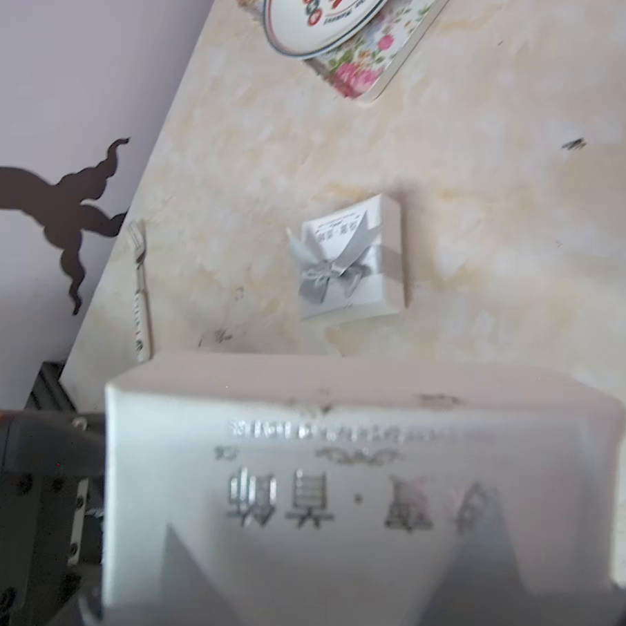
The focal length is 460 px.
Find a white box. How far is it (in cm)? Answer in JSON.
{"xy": [357, 297], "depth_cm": 30.7}
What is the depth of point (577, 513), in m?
0.061
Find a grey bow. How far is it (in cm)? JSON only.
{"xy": [320, 268], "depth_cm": 33.0}
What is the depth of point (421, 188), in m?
0.344
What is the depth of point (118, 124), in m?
0.641
